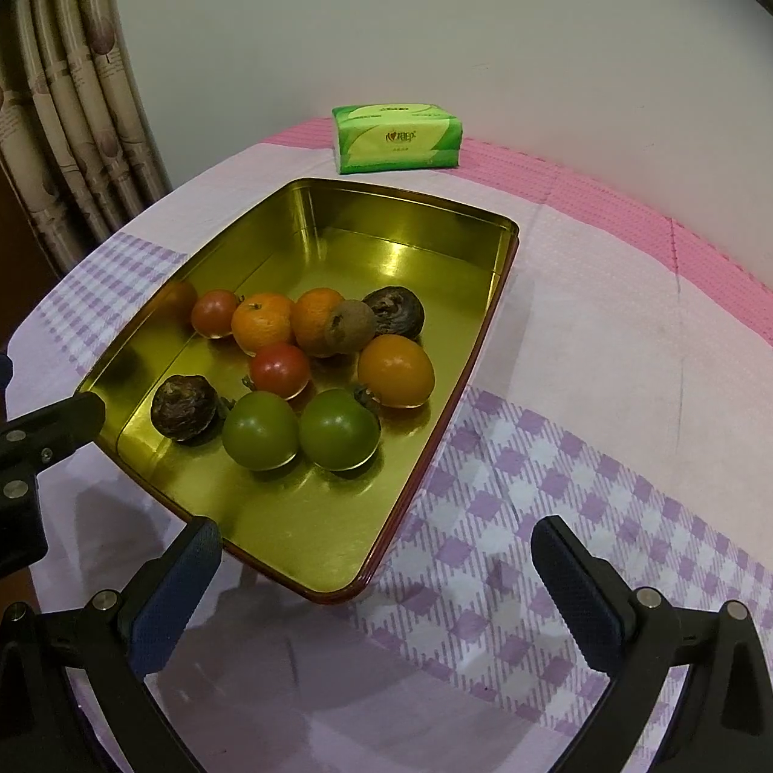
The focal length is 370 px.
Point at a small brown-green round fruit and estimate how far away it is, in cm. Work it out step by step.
Location: (350, 326)
Edges: (329, 347), (369, 307)
Size in the image = sqrt((369 - 329)^2 + (347 - 307)^2) = 57 px
Actual size: about 2.7 cm
Depth = focal length * actual size / size in the image = 370 * 2.7 / 57 = 17.5 cm
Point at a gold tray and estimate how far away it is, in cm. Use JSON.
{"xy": [313, 528], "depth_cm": 16.3}
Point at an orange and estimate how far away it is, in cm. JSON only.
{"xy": [263, 317], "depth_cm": 19.0}
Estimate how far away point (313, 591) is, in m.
0.109
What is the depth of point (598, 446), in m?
0.177
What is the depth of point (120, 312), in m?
0.248
